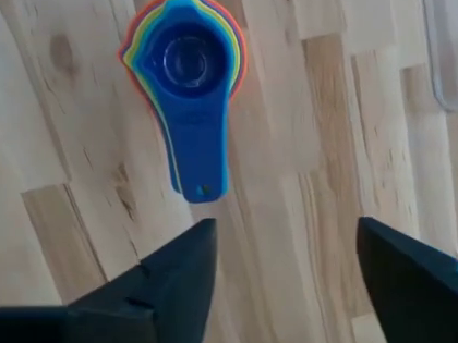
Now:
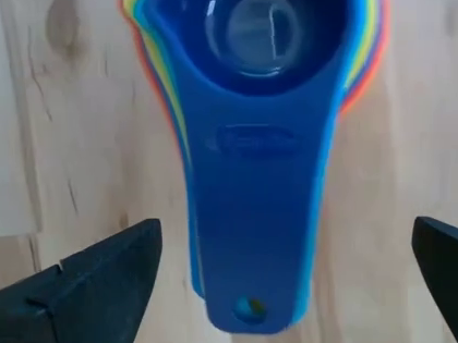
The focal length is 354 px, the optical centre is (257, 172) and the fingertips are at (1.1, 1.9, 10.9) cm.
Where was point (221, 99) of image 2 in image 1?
[178, 102]
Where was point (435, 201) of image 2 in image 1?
[290, 134]
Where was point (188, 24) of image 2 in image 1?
[158, 70]
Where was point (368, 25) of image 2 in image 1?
[236, 58]
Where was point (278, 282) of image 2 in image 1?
[213, 177]
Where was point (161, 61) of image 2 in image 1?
[149, 88]
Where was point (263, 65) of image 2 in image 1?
[193, 83]
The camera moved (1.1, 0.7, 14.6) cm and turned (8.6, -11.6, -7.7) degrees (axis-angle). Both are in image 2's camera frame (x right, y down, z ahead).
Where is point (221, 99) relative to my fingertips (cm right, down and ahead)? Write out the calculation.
In image 1: (178, 102)
Lens distortion: small
With the camera's turn undone = (178, 102) rotated by (-8.6, 11.6, 7.7) degrees = (258, 152)
Shift in y = 152 - 99 = 53 px
Pixels from centre = 152 - 172 = -20 px
Depth = (focal length * move down - pixels from centre * move ahead) / shift = (354 * 0.7 - (-20) * 14.6) / 53 = (247.8 - (-292)) / 53 = 539.8 / 53 = 10.2 cm
Right of the camera = (x - centre x) * depth / focal length = (221 - 257) * 10.2 / 354 = -1.0 cm
Down from the camera = (y - centre y) * depth / focal length = (99 - 172) * 10.2 / 354 = -2.1 cm
From the fingertips = (right, down, depth) - fingertips = (-1.0, -2.1, 10.2) - (1.1, 1.9, 10.9) = (-2.1, -4.0, -0.7) cm
Between the fingers? no
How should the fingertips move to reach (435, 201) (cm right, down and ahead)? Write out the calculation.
In image 1: (290, 134)
Lens distortion: small
With the camera's turn undone = (290, 134) rotated by (-8.6, 11.6, 7.7) degrees = (366, 197)
Shift in x = 366 - 435 = -69 px
Pixels from centre = 366 - 257 = 109 px
Depth = (focal length * move right - pixels from centre * move ahead) / shift = (354 * 1.1 - 109 * 14.6) / (-69) = (389.4 - 1591.4) / (-69) = -1202 / (-69) = 17.4 cm
Right of the camera = (x - centre x) * depth / focal length = (435 - 257) * 17.4 / 354 = 8.7 cm
Down from the camera = (y - centre y) * depth / focal length = (201 - 172) * 17.4 / 354 = 1.4 cm
From the fingertips = (right, down, depth) - fingertips = (8.7, 1.4, 17.4) - (1.1, 1.9, 10.9) = (7.6, -0.5, 6.5) cm
Between the fingers? no
